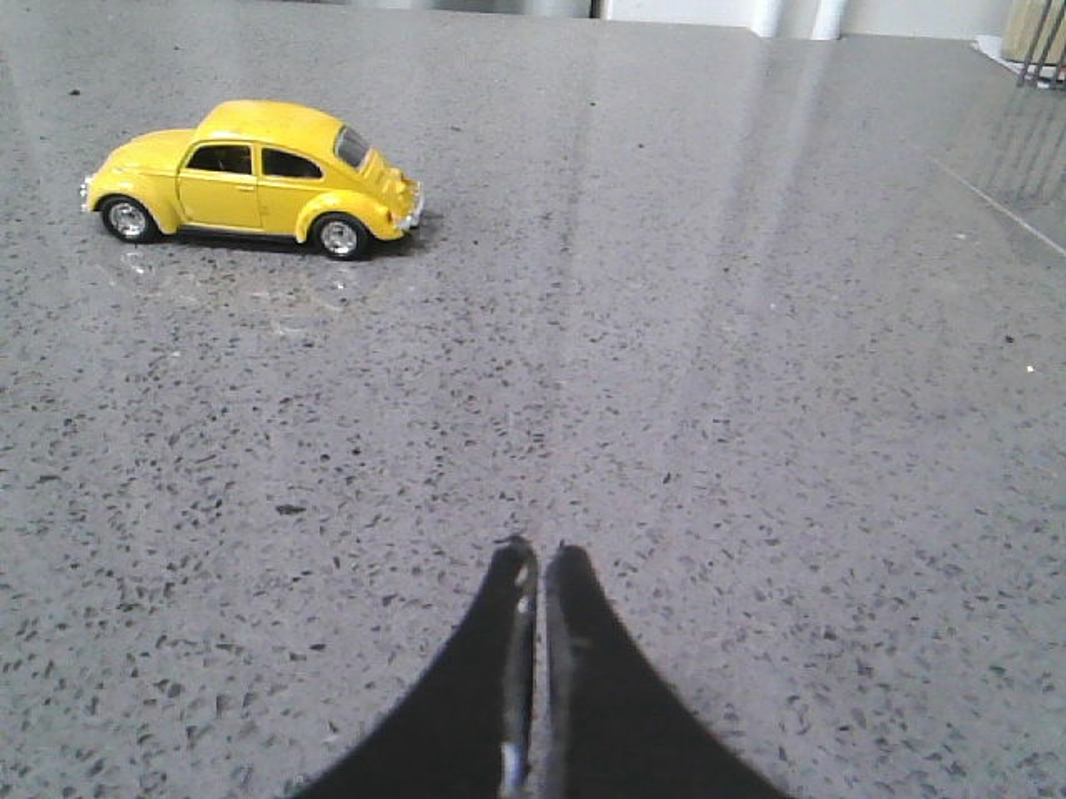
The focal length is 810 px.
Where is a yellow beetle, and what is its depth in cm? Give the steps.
Pixel: (268, 167)
Endpoints: (248, 233), (259, 100)
Span in pixels = √((259 − 248)² + (233 − 100)²) = 133 px
Actual span ≈ 4.7 cm
Depth = focal length × actual span ÷ span in pixels = 810 × 4.7 ÷ 133 = 28.6 cm
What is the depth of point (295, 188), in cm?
26.9
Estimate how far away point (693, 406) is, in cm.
22.9
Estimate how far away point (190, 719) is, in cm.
14.3
